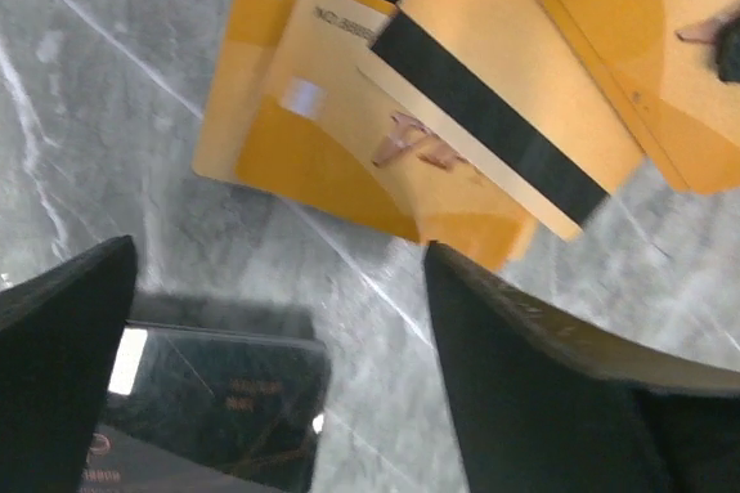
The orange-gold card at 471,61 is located 7.2 cm from the end effector's fingertips.
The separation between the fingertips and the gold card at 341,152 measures 3.2 cm.
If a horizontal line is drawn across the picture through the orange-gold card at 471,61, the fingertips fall below it.
